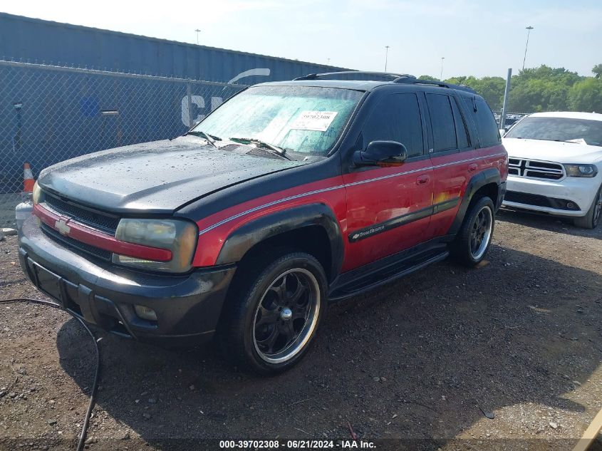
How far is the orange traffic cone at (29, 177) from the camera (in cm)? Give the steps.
Endpoints: (28, 163), (28, 192)
Physical size: about 34.8 cm
Size in the image = 192 - 163 = 29 px
Focal length: about 490 px
Depth = focal length * physical size / size in the image = 490 * 34.8 / 29 = 588.0 cm
